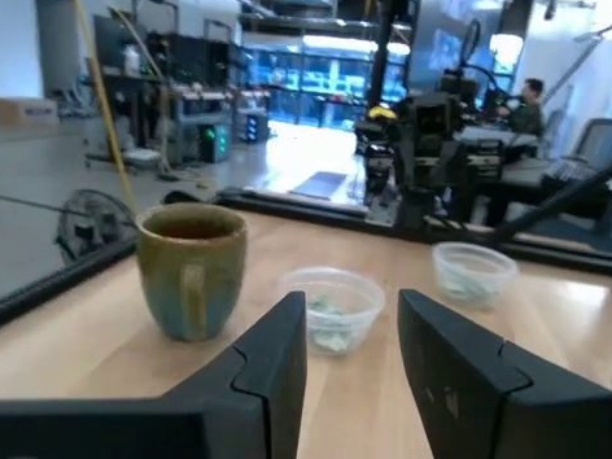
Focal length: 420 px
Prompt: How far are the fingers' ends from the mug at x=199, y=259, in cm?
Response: Around 26.2 centimetres to the mug at x=199, y=259.

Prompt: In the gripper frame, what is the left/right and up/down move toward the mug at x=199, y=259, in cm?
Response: It's 10.4 centimetres left and 8.8 centimetres down in the gripper's frame.

